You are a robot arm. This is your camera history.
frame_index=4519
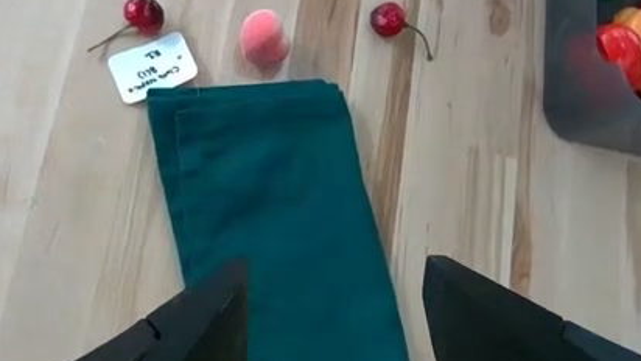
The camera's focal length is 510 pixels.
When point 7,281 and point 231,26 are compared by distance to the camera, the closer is point 7,281.
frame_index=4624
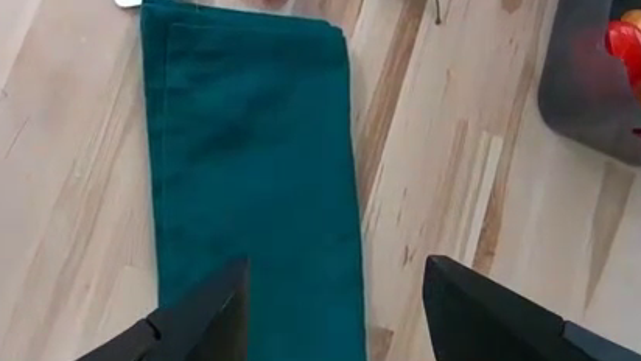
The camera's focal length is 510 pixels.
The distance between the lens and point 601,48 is 13.2 in.
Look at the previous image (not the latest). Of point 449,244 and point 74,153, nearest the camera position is point 74,153.
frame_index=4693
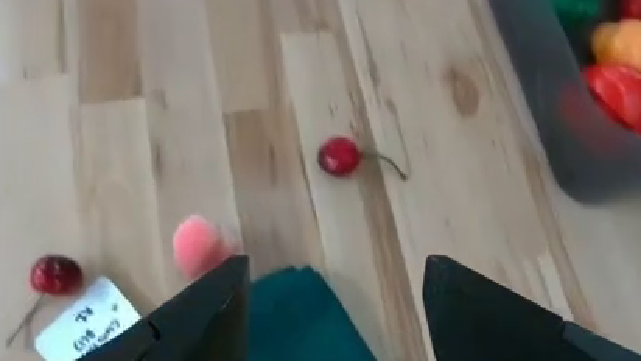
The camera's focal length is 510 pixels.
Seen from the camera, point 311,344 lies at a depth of 10.1 in.
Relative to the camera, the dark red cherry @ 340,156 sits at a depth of 11.3 in.
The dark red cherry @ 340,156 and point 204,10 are 5.4 in apart.
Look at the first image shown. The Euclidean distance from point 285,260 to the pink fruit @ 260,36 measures 5.5 in.
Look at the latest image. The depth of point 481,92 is 13.0 in.
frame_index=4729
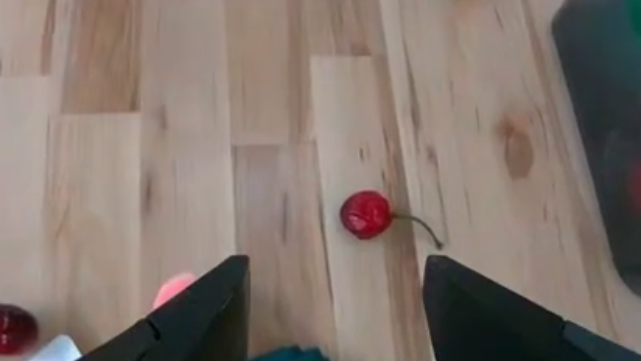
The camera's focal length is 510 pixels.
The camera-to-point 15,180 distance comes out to 9.0 in.
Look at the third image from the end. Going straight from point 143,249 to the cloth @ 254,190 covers 2.8 in.
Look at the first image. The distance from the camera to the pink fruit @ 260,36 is 12.4 in.
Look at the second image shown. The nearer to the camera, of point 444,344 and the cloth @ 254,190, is point 444,344.
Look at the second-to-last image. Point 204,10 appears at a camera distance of 12.9 in.
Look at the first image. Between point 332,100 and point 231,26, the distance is 3.3 in.
